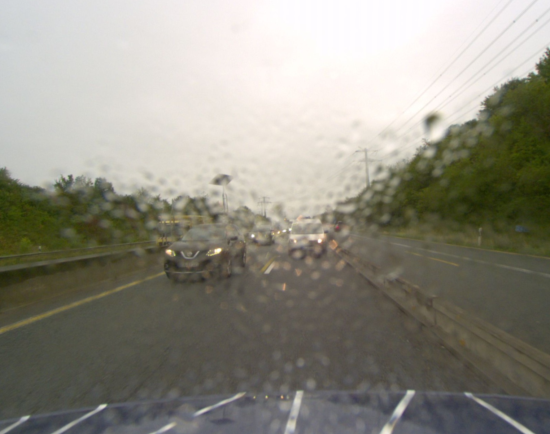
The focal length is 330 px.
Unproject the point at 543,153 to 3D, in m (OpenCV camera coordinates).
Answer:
(17.76, -4.15, 20.42)

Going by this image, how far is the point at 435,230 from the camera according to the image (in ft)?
93.8

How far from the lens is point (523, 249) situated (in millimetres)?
13941

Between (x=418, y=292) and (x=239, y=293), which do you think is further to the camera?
(x=239, y=293)

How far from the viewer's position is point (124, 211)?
61276mm

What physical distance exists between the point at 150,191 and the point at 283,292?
2734 inches

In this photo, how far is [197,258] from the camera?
9182 millimetres

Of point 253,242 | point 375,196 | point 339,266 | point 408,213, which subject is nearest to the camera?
point 339,266

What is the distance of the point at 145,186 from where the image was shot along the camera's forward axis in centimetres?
7180

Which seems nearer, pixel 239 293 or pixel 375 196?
pixel 239 293

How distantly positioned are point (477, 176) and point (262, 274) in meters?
18.7

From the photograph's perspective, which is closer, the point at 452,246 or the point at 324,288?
the point at 324,288

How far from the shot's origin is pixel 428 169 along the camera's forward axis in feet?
121

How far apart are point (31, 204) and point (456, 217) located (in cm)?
4855

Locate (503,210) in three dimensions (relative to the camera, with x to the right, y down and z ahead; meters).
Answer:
(14.46, -0.39, 19.61)

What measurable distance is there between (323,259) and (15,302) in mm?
10883

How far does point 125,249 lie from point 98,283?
116 ft

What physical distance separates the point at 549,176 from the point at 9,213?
1903 inches

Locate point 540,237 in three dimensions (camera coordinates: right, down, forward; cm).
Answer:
(1344, 106, 1550)

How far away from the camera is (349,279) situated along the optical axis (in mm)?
9599

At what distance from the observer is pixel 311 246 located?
49.2 ft

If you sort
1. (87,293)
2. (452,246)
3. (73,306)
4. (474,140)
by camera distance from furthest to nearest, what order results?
1. (474,140)
2. (452,246)
3. (87,293)
4. (73,306)

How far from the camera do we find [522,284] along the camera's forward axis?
24.9ft
